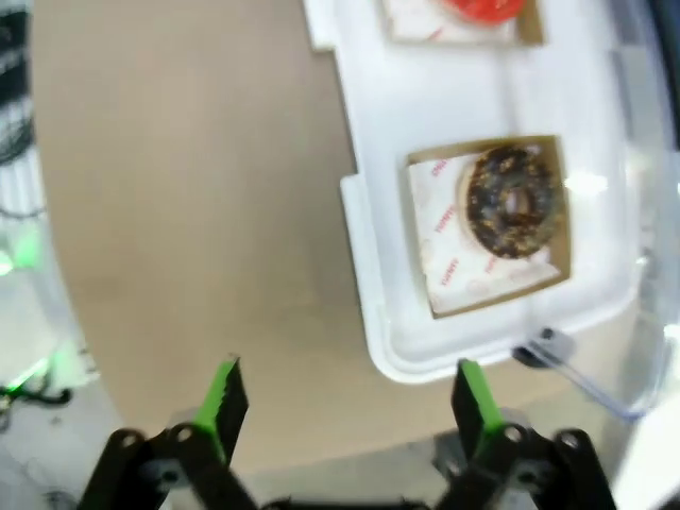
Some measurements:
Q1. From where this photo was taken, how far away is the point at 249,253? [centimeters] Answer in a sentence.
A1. It's 30 cm away.

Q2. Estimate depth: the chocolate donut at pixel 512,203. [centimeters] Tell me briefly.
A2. 28 cm.

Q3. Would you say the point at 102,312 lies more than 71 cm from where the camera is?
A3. Nope

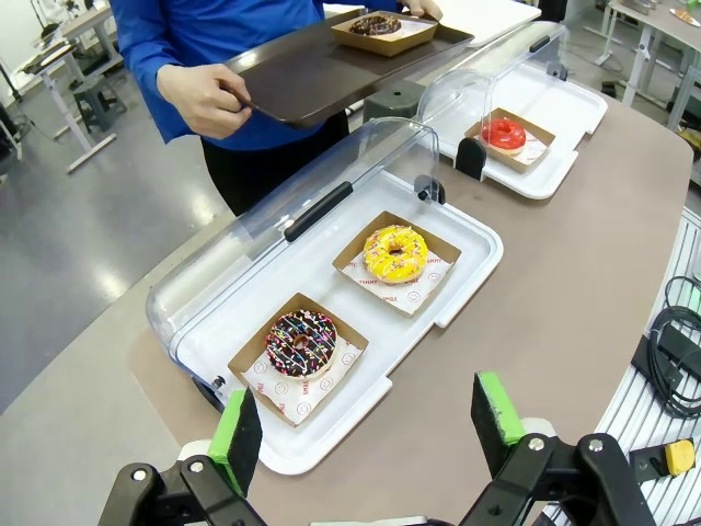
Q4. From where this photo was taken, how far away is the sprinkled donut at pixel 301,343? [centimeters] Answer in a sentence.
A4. It's 50 cm away.

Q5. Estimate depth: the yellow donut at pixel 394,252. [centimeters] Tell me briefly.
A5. 58 cm.

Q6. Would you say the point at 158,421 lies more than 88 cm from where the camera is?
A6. Yep

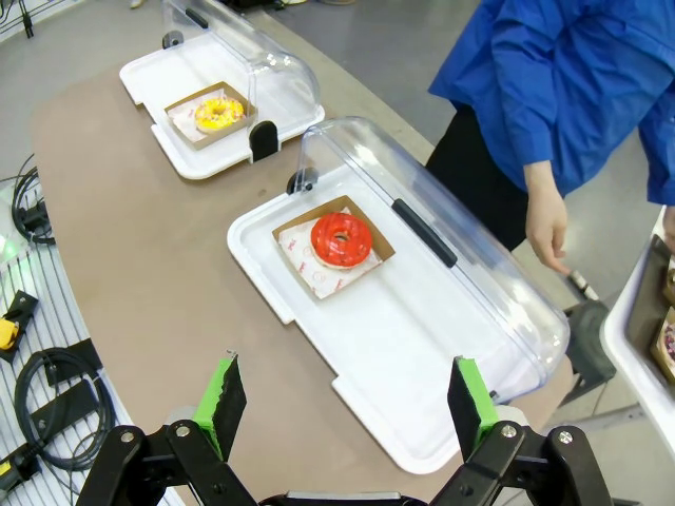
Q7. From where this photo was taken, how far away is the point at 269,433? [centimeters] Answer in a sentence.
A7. It's 45 cm away.

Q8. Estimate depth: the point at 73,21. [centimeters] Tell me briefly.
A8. 233 cm.

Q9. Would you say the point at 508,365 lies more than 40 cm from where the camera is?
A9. Yep

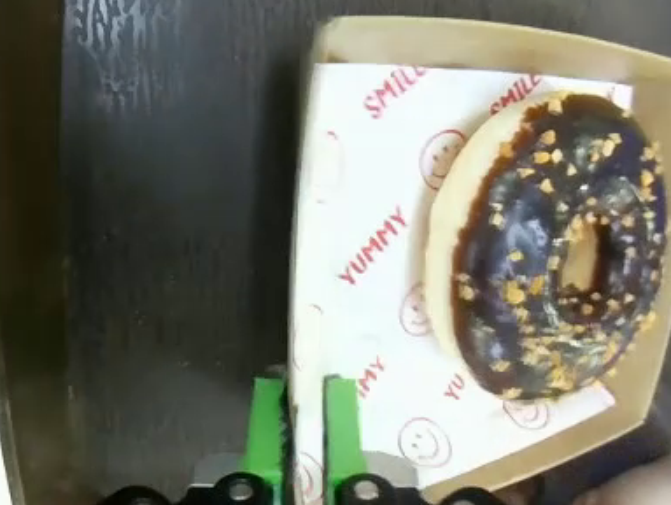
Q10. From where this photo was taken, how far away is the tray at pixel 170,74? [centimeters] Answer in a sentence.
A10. It's 14 cm away.

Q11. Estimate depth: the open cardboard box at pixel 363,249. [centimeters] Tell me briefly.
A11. 15 cm.

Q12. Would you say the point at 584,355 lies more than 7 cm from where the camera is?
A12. Yep

